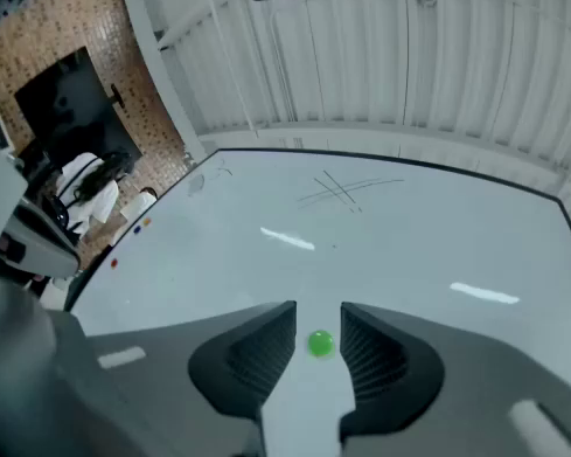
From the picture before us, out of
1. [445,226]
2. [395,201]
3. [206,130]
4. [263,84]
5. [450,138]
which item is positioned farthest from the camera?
[206,130]

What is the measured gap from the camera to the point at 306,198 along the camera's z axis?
379 millimetres

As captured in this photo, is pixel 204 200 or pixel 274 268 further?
pixel 204 200

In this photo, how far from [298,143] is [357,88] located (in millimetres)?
996

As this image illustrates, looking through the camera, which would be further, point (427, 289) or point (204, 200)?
point (204, 200)

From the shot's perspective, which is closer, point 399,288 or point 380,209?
point 399,288

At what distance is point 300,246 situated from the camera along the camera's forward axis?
303mm

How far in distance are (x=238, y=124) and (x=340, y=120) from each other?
61.33 inches

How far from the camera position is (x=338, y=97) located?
1.441 m

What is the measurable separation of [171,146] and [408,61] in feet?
10.943

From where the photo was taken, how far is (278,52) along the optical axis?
133.1 centimetres

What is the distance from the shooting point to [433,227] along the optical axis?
0.238 meters

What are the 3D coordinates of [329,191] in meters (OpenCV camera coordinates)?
(0.097, -0.083, 0.374)

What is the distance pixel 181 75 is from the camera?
2066 mm

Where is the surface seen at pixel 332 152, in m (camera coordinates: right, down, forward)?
(0.136, -0.228, 0.483)

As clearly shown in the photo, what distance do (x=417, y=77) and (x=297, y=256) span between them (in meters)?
1.789

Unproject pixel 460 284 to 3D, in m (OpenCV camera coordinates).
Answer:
(0.238, 0.086, 0.170)

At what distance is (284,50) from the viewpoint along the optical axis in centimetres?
129.6

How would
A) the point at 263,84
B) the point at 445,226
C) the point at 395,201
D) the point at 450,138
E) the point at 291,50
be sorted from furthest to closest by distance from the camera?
1. the point at 263,84
2. the point at 291,50
3. the point at 450,138
4. the point at 395,201
5. the point at 445,226

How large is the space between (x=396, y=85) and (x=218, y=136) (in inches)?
99.76

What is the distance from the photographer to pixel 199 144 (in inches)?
114.09

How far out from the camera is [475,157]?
0.889 m

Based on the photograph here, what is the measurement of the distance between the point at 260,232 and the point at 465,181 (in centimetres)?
47.1
